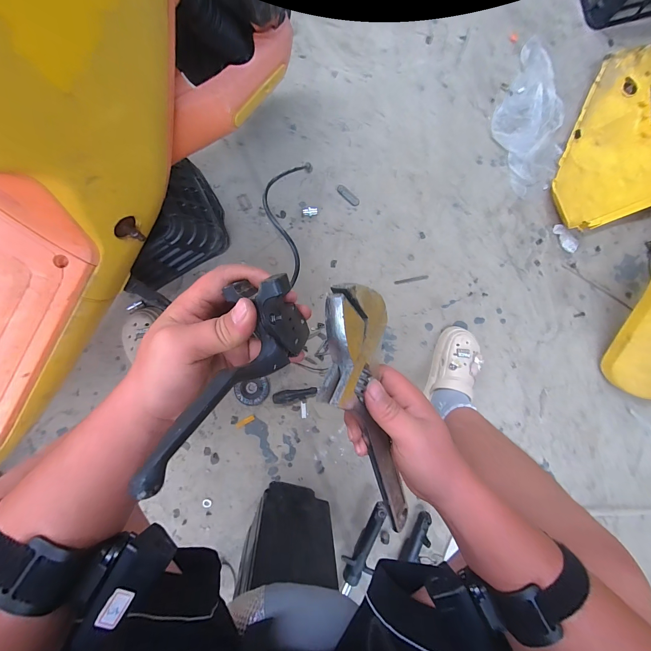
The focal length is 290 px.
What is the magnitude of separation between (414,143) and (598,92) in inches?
21.01

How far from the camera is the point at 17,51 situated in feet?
0.774

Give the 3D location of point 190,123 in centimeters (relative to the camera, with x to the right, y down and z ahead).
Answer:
(-21.3, -31.9, 46.4)

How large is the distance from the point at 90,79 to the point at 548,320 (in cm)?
103.1

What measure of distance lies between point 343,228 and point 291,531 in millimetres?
707

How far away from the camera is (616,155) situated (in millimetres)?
818

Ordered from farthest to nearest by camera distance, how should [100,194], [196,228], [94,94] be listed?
1. [196,228]
2. [100,194]
3. [94,94]

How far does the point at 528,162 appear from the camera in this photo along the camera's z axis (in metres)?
0.810

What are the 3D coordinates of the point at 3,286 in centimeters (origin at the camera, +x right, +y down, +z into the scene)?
(-48.6, -5.9, 44.3)

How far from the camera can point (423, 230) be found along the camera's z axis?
80.4cm

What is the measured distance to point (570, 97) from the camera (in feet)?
2.721

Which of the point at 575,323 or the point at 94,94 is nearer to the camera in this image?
the point at 94,94

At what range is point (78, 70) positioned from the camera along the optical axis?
26.9 centimetres

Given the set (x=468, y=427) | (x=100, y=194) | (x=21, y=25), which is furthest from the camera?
(x=468, y=427)

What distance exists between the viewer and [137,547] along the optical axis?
0.208 meters

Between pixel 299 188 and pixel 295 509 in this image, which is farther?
pixel 299 188

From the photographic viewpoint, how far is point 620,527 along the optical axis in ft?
2.771

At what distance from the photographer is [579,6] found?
82.3cm

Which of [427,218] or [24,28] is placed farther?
[427,218]

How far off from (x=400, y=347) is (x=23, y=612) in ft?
2.396

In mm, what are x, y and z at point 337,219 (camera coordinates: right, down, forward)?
(31, -283, 779)

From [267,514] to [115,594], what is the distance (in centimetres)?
47.0

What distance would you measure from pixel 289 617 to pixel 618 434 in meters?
0.996
